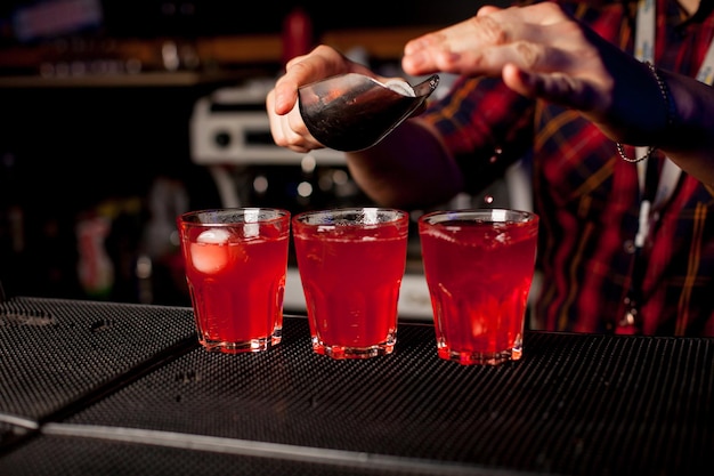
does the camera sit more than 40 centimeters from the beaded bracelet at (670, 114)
Yes
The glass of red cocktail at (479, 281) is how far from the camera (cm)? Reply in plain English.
The camera is 92.5 centimeters from the glass of red cocktail at (479, 281).
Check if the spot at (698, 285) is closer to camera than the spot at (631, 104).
No
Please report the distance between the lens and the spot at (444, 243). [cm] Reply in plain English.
Roughly 92.4 centimeters from the viewpoint.
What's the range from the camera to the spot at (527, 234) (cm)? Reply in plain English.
Roughly 92.8 centimeters.
